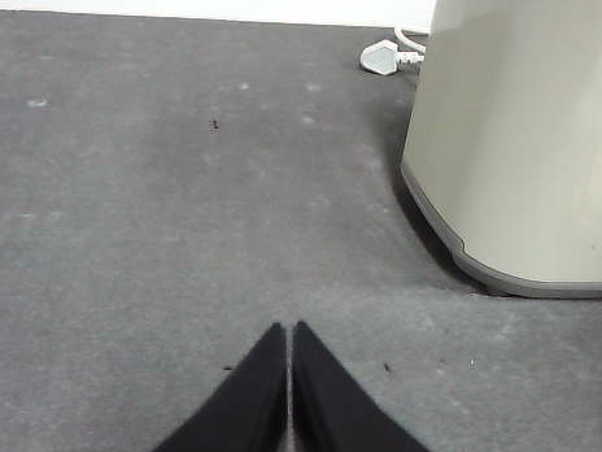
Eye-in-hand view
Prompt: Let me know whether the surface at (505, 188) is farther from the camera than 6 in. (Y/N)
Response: Y

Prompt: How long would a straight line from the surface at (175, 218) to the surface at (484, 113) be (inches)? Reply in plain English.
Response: The surface at (175, 218) and the surface at (484, 113) are 7.5 in apart.

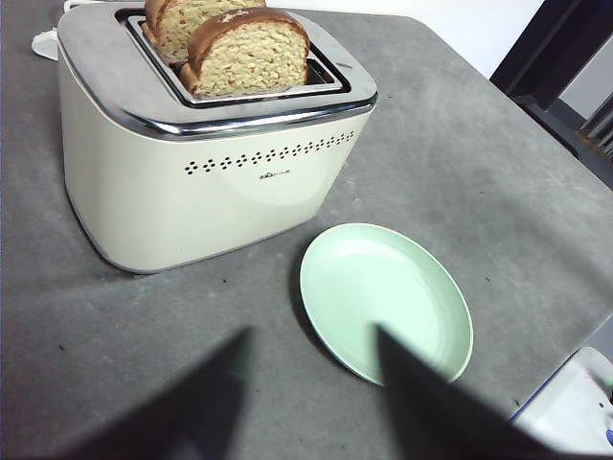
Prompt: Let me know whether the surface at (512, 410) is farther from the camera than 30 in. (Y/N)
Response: N

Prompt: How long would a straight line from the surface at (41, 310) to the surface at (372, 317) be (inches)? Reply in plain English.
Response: The surface at (41, 310) and the surface at (372, 317) are 11.9 in apart.

